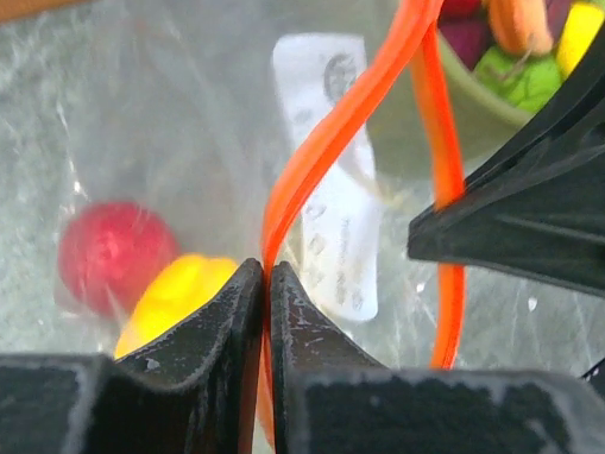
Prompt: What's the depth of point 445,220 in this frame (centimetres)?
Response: 19.3 centimetres

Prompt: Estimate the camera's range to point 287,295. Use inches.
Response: 4.4 inches

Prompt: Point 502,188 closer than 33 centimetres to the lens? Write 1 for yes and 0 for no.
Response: 1

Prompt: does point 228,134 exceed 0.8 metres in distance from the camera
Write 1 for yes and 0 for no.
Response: 0

